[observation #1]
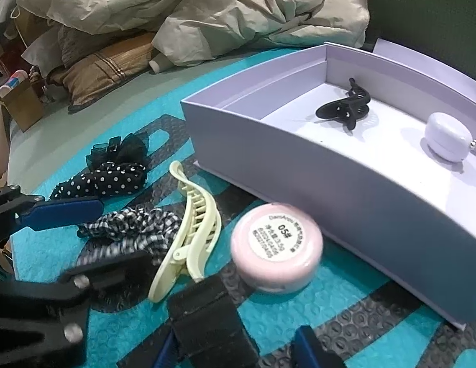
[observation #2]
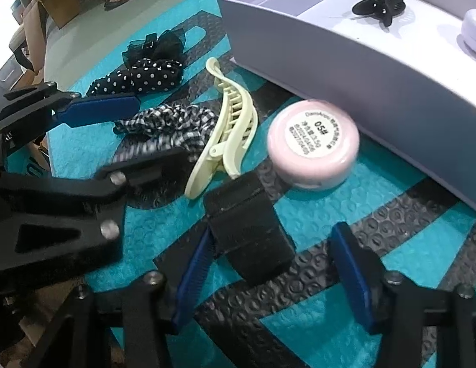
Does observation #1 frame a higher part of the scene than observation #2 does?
yes
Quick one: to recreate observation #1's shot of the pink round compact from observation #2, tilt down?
no
